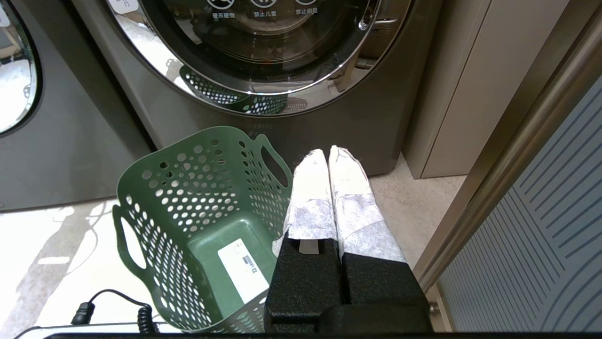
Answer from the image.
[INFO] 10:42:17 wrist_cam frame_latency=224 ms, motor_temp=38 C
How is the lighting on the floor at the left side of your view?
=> Very bright, nearly washed out
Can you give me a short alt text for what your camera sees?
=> A gripper with white-wrapped fingers beside an empty green laundry basket in front of a front-loading washer or dryer.
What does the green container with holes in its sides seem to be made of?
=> It seems to be made of plastic.
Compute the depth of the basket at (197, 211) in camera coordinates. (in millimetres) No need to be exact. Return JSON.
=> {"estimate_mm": 755}
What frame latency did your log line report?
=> The log line reported a frame latency of 224 ms.
